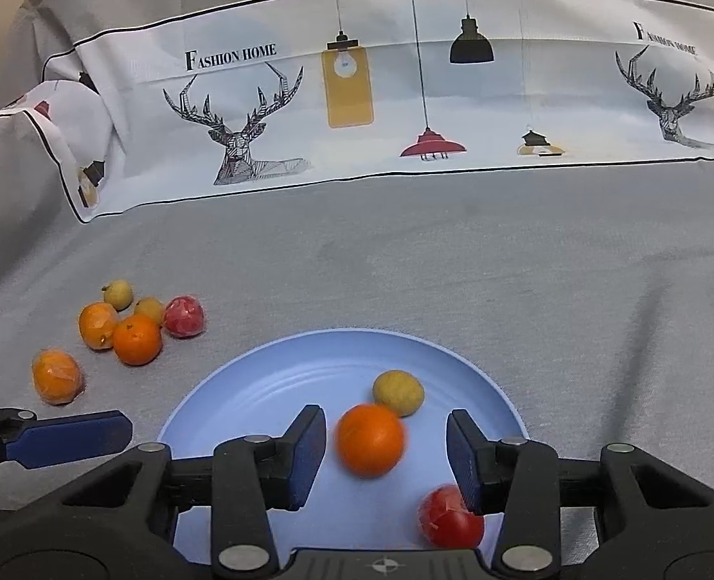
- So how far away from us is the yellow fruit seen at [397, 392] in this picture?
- 0.265 meters.
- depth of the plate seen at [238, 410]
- 0.283 meters.
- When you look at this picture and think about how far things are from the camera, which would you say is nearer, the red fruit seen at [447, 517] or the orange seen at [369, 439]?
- The red fruit.
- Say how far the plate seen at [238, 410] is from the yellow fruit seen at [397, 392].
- 0.098 meters.
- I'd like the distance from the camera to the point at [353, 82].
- 0.600 meters.
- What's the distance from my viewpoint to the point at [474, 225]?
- 0.437 meters.
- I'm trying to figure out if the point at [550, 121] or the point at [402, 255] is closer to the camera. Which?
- The point at [402, 255].
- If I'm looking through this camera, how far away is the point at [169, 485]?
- 0.085 meters.
